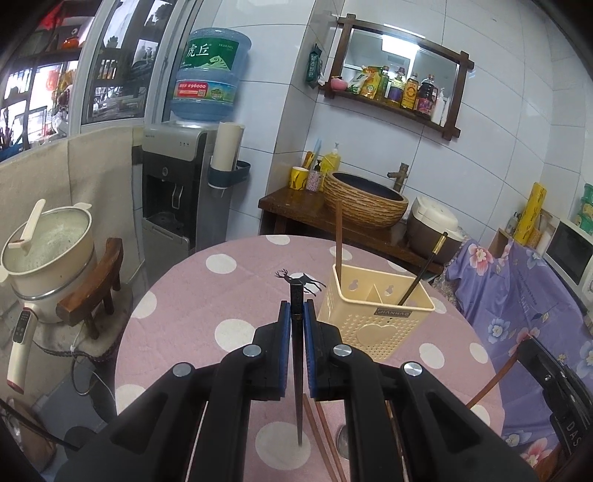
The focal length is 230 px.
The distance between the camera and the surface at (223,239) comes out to 109.5 cm.
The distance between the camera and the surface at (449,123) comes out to 83.6 cm.
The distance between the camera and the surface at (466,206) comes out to 101.8 cm.
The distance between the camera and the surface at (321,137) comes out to 113.1 cm.
